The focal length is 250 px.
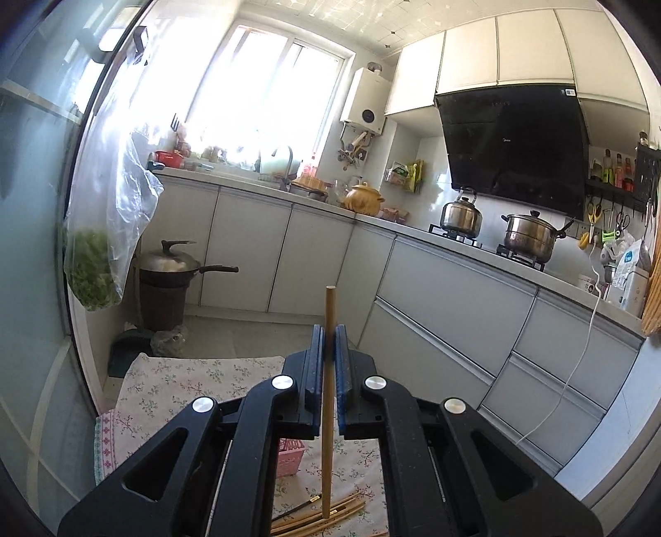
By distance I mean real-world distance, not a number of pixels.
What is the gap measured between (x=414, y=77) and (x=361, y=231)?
3.948ft

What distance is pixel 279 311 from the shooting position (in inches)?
59.19

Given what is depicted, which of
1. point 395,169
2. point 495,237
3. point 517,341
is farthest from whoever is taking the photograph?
point 395,169

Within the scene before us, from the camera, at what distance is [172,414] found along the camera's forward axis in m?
0.408

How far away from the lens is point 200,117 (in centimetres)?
144.4

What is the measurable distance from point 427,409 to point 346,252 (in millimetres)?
1491

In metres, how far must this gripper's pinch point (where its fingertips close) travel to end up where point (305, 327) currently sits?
1.509

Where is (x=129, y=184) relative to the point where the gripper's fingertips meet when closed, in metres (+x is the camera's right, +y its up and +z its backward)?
(-0.288, 0.157, -0.134)

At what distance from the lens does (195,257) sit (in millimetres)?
1168

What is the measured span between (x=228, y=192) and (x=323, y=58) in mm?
1625

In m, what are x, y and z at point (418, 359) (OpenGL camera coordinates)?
(0.364, -0.372, -0.968)

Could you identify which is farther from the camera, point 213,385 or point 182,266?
point 182,266

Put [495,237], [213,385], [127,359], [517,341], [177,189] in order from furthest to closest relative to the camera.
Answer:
[495,237] > [177,189] > [127,359] > [517,341] > [213,385]

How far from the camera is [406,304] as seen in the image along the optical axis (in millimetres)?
1079

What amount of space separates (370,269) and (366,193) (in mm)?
454

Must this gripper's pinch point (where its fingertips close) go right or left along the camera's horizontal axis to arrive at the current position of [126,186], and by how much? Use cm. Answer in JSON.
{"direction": "left", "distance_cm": 28.7}

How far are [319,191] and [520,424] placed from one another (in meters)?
1.549

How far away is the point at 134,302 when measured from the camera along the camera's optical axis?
2.897ft

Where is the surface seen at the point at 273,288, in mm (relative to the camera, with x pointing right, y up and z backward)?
(-328, -109, -1432)

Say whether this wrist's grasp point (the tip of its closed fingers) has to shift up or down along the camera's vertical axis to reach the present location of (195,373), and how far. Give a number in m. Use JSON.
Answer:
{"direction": "down", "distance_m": 0.234}

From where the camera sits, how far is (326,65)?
170.2 centimetres

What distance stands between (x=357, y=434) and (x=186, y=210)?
128.2 centimetres

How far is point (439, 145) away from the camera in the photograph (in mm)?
1625

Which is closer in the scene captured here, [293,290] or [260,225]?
[260,225]

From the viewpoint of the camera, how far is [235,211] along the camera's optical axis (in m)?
1.196

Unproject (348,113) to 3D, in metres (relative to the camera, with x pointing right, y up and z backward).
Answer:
(0.135, 1.176, -1.654)
